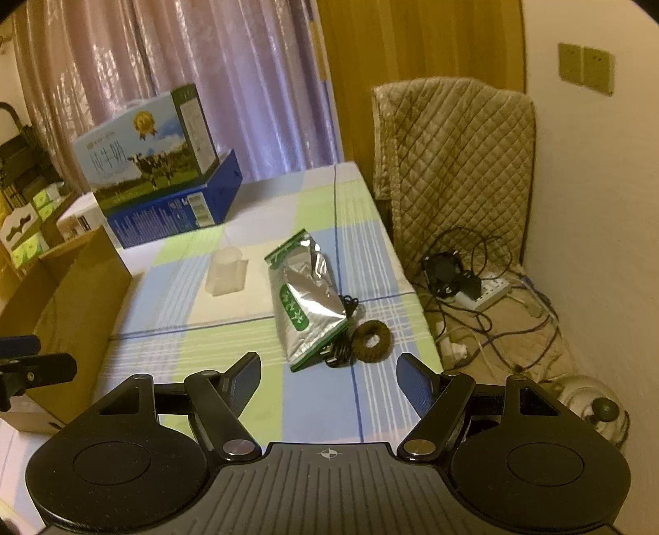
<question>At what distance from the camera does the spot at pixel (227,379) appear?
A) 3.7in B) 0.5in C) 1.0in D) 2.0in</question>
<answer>A</answer>
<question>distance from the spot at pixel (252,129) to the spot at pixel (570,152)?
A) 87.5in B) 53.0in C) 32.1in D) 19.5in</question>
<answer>B</answer>
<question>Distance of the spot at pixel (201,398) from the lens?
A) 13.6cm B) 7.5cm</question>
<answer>B</answer>
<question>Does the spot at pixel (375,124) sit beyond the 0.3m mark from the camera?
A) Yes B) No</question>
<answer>A</answer>
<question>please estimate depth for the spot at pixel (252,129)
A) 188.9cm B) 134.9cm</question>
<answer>B</answer>
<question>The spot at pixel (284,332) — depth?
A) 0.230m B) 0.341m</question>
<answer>B</answer>
